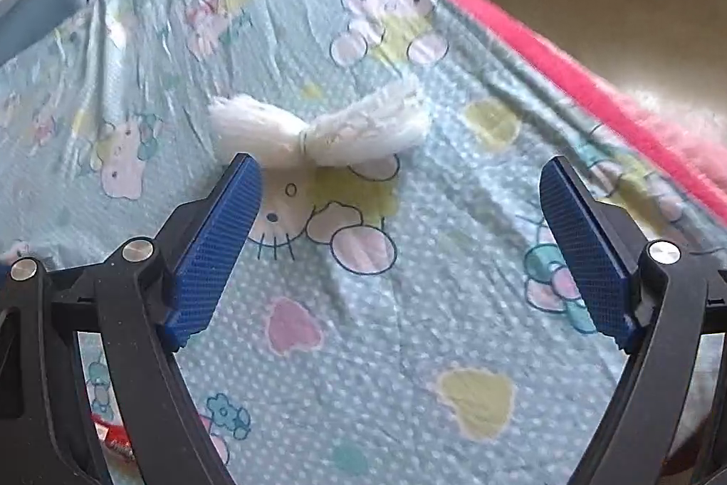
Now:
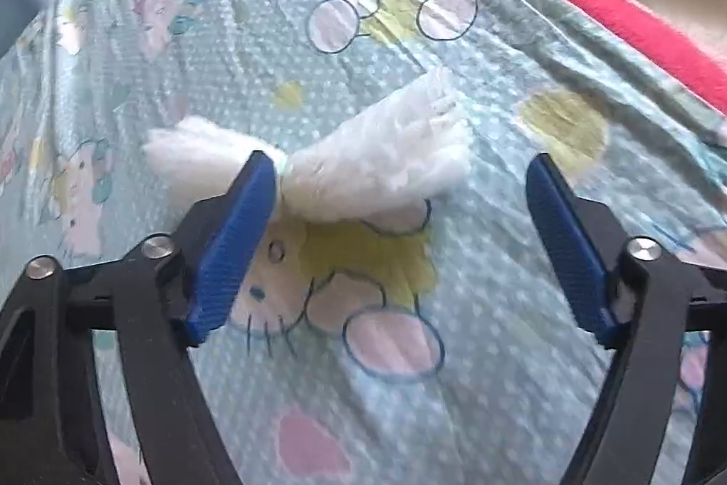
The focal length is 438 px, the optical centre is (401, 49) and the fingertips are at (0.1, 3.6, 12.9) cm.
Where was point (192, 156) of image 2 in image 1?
[244, 116]
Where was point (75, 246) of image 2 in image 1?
[115, 191]
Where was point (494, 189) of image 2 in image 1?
[441, 155]
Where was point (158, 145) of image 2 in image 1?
[217, 108]
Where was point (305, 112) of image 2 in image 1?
[322, 103]
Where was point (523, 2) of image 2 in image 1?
[479, 45]
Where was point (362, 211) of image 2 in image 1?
[353, 162]
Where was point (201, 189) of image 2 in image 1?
[246, 142]
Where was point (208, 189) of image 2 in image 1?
[251, 140]
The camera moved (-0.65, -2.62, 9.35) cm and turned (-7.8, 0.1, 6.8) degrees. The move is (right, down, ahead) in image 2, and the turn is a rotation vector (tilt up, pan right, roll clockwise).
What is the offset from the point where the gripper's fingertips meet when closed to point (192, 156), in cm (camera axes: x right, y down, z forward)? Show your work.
Match in image 1: (244, 116)
Lens distortion: large, but it has little effect on this depth
Without the rotation = (244, 116) rotated by (7.8, -0.1, -6.8) degrees = (251, 74)
Disparity in y = 74 - 156 = -82 px
Pixels from centre = 74 - 49 = 25 px
Depth = (focal length · move down - pixels from centre · move ahead) / disparity = (438 · (-2.62) - 25 · 9.35) / (-82) = (-1147.56 - 233.75) / (-82) = -1381.31 / (-82) = 16.8 cm
Right of the camera ≈ -8.9 cm
Down from the camera ≈ 4.6 cm
From the fingertips = (right, down, depth) - fingertips = (-8.9, 4.6, 16.8) - (0.1, 3.6, 12.9) = (-9.0, 1.0, 3.9) cm
Would the fingertips close on that exact spot? no
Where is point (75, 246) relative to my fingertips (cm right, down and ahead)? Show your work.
Match in image 1: (115, 191)
Lens distortion: too large to triangulate
Depth by eye ≈ 20.2 cm
Right of the camera ≈ -21.0 cm
Down from the camera ≈ 12.7 cm
From the fingertips = (right, down, depth) - fingertips = (-21.0, 12.7, 20.2) - (0.1, 3.6, 12.9) = (-21.1, 9.1, 7.3) cm
Would the fingertips close on that exact spot? no
